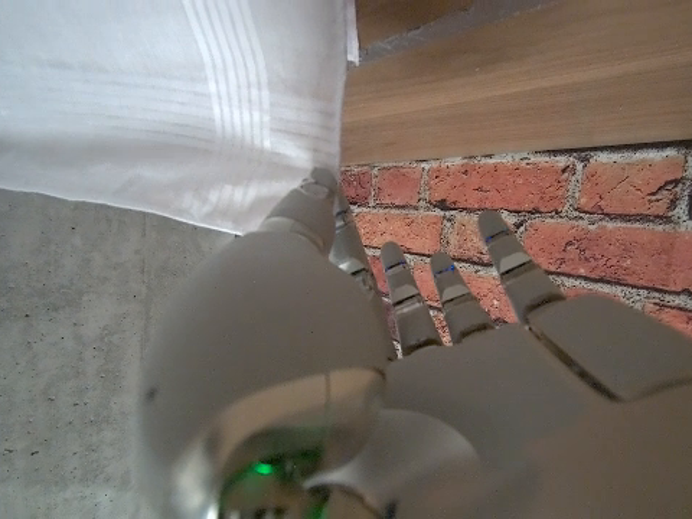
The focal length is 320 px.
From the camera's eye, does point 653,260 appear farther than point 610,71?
Yes

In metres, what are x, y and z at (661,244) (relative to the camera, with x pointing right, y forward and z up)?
(0.326, 0.303, 0.015)

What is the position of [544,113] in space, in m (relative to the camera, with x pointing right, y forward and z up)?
(0.180, 0.278, 0.122)

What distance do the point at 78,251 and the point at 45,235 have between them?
53 mm

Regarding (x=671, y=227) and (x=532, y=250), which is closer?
(x=671, y=227)

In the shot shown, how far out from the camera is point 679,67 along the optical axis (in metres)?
0.188

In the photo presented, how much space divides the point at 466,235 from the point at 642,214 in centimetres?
19.0

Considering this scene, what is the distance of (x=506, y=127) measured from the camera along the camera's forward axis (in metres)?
0.320

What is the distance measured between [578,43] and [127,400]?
0.954 m

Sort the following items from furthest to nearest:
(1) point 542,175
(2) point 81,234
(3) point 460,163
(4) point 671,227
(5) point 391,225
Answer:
1. (2) point 81,234
2. (5) point 391,225
3. (3) point 460,163
4. (1) point 542,175
5. (4) point 671,227

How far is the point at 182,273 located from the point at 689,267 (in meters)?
0.914

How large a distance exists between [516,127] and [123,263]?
785 millimetres

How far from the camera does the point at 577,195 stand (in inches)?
13.86

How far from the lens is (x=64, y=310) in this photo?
676 millimetres

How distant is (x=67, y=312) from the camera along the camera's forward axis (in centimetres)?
67.9

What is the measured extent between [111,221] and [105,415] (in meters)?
0.387

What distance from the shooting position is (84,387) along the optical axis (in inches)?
27.97

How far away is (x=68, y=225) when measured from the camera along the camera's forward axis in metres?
0.667

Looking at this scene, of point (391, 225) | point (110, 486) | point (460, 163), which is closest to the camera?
point (460, 163)

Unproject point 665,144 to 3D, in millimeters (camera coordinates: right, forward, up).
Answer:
(330, 304, 109)

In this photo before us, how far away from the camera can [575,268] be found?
1.153 ft

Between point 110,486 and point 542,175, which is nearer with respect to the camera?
point 542,175

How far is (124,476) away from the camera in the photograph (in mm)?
779
